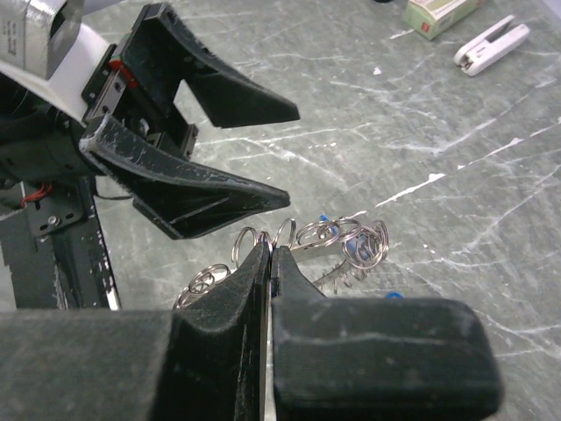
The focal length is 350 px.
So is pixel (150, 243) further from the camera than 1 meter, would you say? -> no
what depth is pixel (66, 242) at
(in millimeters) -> 439 millimeters
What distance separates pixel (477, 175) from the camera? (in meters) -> 0.435 meters
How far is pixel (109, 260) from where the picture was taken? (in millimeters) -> 432 millimeters
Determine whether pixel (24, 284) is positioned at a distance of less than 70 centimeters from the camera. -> yes
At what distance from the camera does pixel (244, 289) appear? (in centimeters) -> 9.1 centimeters
